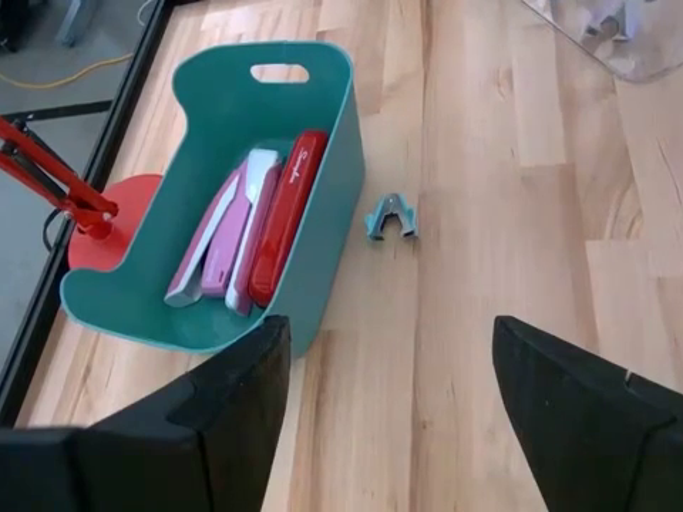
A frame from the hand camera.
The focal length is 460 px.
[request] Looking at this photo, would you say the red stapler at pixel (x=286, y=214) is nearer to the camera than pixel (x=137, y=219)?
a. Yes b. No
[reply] a.
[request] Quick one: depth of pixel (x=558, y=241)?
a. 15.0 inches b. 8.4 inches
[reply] a.
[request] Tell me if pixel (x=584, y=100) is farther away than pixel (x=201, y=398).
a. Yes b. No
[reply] a.
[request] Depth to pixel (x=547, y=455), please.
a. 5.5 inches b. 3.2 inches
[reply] b.
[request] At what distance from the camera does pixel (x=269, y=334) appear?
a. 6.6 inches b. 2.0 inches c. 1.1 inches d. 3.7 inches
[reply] d.
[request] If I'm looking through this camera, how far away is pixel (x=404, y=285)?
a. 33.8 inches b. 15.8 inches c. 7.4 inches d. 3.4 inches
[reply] b.
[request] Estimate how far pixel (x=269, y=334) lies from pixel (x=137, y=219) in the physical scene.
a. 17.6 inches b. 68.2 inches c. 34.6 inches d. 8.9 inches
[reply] a.
